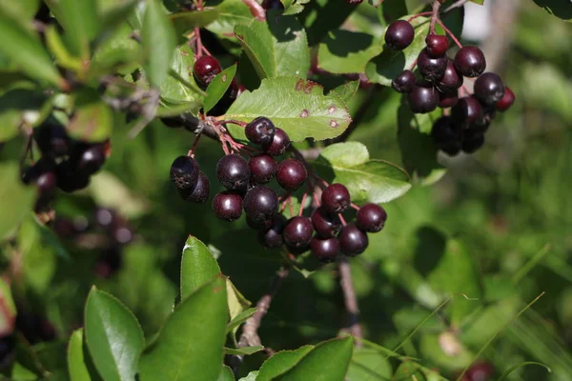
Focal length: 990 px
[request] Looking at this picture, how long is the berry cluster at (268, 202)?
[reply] approx. 2 inches
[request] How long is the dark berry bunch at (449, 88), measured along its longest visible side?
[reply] approx. 2 inches
